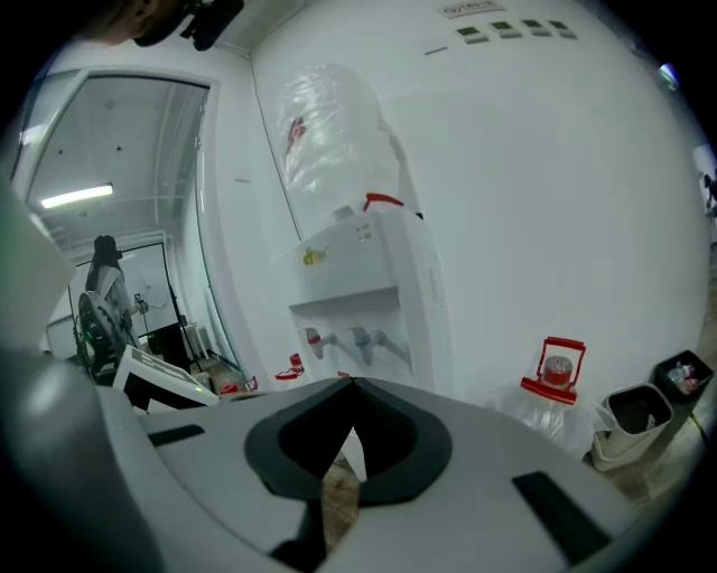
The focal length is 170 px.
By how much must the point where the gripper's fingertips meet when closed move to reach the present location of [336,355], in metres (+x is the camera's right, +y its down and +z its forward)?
(-0.039, 0.088, 0.241)

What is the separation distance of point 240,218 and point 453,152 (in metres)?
0.875

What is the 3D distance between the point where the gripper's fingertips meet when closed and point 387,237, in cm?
15.4

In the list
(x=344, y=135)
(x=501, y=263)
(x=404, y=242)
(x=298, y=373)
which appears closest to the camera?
(x=404, y=242)

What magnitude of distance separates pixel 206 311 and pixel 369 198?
2946 mm

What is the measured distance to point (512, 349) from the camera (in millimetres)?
361

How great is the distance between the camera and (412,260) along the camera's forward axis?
19.5 centimetres

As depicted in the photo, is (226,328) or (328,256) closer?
(328,256)

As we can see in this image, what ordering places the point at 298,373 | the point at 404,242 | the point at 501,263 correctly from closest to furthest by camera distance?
the point at 404,242, the point at 501,263, the point at 298,373

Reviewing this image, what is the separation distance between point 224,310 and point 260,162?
0.737 metres

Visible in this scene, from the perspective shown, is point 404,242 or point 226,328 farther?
point 226,328

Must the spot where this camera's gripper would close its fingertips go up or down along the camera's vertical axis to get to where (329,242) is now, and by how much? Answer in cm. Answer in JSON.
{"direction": "up", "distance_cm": 12.2}

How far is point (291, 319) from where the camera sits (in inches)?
13.84

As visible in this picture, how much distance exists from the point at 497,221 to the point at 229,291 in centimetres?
95.3

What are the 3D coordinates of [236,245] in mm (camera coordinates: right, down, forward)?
(-549, -198, 660)

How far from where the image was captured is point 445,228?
0.397m

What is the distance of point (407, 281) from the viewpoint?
20.2 centimetres

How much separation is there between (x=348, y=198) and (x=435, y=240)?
0.849 feet

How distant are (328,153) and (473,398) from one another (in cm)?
76.3

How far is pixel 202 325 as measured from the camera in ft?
8.170

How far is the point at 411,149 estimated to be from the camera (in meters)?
0.380

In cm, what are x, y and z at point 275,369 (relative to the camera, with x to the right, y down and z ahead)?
(-38.9, 37.7, 70.2)

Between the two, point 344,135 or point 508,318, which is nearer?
point 344,135

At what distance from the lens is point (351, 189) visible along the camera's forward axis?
0.888 feet

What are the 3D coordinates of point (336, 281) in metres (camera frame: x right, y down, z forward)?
(-0.033, -0.012, 0.253)

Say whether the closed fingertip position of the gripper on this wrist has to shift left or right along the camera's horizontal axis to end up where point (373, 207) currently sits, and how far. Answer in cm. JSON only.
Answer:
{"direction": "right", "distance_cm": 3.4}

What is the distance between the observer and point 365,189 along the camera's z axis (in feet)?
0.881
